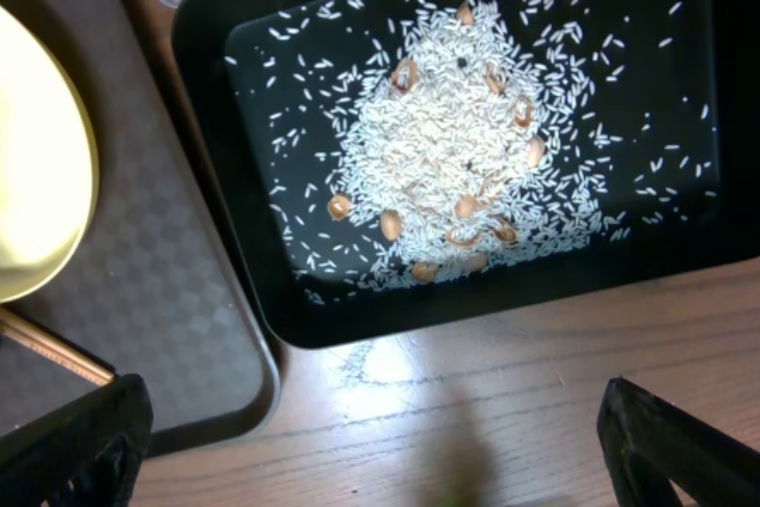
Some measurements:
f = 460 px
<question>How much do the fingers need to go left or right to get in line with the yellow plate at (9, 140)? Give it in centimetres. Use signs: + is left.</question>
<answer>21.4</answer>
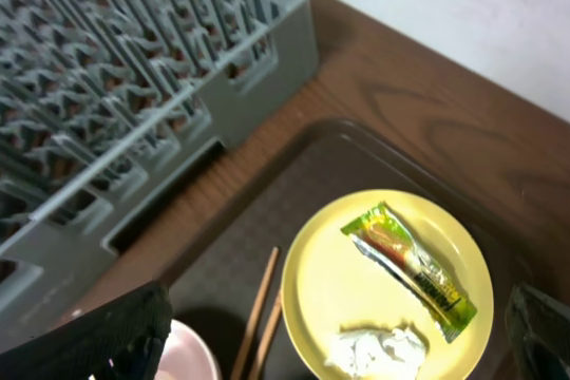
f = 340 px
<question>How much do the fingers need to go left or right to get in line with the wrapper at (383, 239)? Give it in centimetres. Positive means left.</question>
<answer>-4.5</answer>
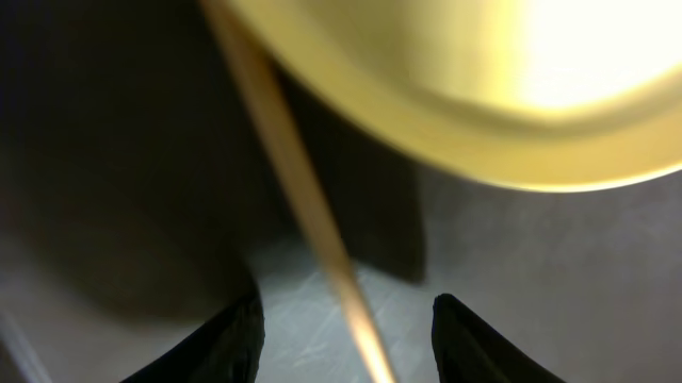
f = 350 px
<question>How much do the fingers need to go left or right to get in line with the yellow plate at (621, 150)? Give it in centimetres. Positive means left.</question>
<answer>-7.4</answer>
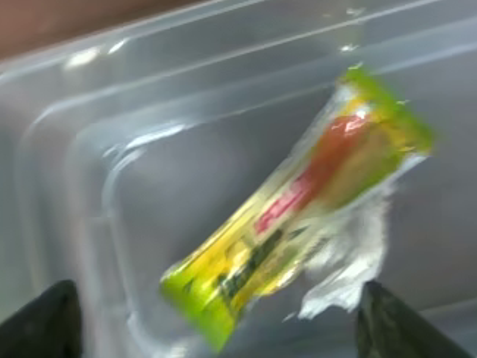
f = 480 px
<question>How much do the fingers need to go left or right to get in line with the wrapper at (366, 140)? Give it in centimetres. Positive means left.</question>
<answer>-6.3</answer>
